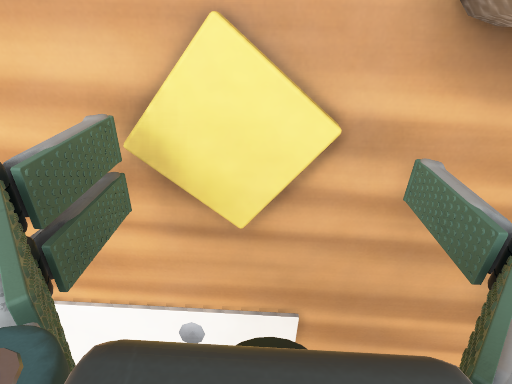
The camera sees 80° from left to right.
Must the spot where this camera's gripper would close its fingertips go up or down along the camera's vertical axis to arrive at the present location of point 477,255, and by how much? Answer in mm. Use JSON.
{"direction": "down", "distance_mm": 36}

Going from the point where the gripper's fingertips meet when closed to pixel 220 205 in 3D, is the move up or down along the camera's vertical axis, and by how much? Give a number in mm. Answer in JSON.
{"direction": "down", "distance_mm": 20}

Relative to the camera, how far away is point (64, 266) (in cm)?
13.0

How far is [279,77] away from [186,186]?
9.3 cm

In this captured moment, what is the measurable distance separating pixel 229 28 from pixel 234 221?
4.83 inches

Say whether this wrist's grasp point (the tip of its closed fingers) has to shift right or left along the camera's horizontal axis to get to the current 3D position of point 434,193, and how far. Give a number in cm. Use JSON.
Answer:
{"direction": "right", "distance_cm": 8.2}

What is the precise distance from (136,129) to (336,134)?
0.123m

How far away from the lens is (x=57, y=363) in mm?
46

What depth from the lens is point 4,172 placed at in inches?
4.14

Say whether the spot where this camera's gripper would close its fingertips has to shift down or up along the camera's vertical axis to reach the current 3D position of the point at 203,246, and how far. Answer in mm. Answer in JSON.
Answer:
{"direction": "down", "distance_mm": 56}

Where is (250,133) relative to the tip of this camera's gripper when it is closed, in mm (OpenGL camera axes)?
(-9, 25, -11)

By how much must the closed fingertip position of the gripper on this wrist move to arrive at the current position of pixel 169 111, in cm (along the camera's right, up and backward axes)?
(-5.7, 3.7, -0.7)

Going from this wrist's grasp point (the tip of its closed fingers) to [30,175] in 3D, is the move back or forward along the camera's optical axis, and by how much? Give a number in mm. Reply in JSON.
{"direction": "back", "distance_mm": 68}

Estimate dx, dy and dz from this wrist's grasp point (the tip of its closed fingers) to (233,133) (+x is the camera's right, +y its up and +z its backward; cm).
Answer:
(-1.9, 2.5, -1.2)

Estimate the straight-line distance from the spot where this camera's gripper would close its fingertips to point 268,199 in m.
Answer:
0.038

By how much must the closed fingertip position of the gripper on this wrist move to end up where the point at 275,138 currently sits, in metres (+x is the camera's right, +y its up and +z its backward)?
(0.007, 0.022, -0.012)

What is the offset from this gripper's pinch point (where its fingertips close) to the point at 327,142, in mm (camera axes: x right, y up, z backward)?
(39, 20, -12)

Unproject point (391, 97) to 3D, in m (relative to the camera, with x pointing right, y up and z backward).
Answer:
(0.084, 0.058, -0.188)

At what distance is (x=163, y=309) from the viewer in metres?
0.285

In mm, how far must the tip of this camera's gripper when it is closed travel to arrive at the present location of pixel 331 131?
49
